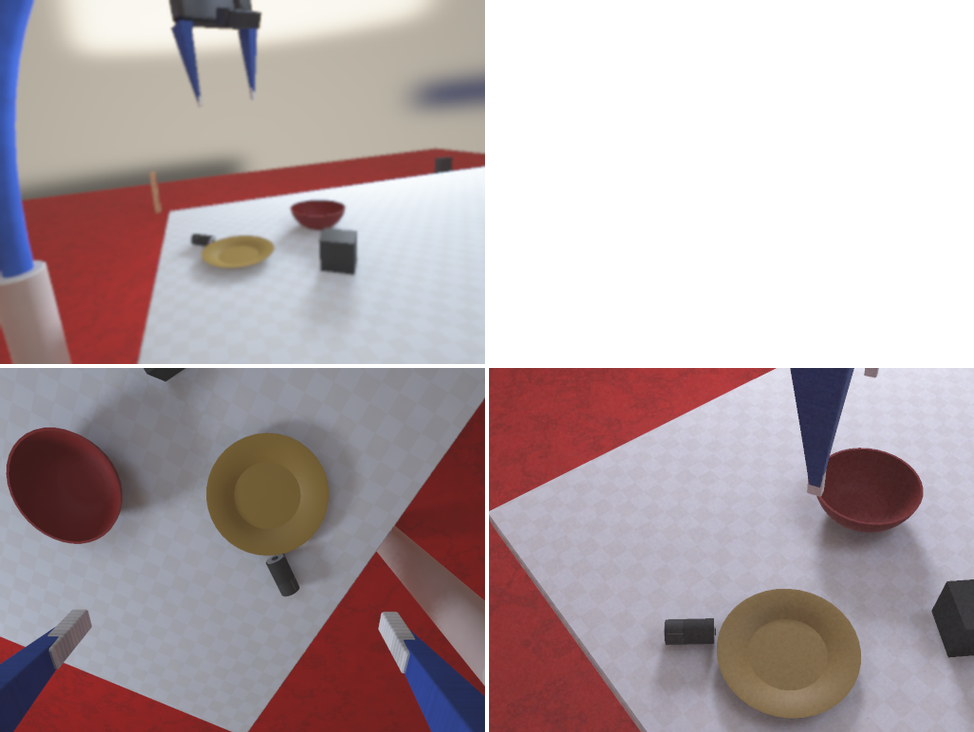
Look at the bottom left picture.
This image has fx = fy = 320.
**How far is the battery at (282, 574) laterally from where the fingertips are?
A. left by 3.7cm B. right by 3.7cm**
B. right by 3.7cm

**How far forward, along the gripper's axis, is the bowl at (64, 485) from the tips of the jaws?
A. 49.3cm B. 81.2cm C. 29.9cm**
C. 29.9cm

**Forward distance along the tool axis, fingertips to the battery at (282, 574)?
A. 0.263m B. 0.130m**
A. 0.263m

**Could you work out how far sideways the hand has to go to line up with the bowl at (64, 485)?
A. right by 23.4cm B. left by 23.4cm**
B. left by 23.4cm

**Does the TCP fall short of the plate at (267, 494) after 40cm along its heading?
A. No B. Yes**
A. No

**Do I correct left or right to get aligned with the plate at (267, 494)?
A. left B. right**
B. right

